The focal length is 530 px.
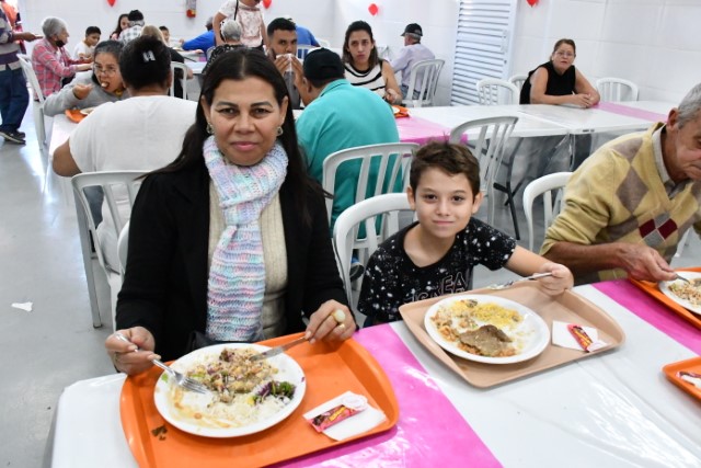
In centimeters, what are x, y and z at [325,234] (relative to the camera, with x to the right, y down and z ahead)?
(-7, 0, 144)

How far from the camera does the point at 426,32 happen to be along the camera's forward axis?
270 inches

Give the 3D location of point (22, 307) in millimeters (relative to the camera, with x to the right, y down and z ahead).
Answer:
(-1676, 375, 2705)

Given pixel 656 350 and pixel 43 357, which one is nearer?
pixel 656 350

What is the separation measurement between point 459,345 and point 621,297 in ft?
1.75

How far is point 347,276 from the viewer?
1629 millimetres

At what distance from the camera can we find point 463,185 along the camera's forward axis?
1.42 metres

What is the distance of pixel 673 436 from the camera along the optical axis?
0.91 metres

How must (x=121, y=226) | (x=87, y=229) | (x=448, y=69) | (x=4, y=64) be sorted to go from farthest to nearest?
(x=448, y=69) > (x=4, y=64) > (x=87, y=229) > (x=121, y=226)

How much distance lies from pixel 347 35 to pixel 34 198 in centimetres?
277

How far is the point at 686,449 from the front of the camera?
884 millimetres

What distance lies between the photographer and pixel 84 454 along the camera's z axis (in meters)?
0.81

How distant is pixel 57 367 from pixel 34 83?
4058 millimetres

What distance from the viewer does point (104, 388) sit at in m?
0.96

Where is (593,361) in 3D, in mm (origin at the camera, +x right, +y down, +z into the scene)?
(502, 263, 1096)

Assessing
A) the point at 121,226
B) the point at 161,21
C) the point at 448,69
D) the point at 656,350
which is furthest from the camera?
the point at 161,21

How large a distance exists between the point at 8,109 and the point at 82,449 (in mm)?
6244

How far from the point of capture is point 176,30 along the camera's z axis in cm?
852

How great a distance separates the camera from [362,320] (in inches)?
101

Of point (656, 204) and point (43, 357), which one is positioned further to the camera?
point (43, 357)

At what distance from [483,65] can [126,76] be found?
446cm

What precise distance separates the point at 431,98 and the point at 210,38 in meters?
2.85

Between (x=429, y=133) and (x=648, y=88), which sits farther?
(x=648, y=88)
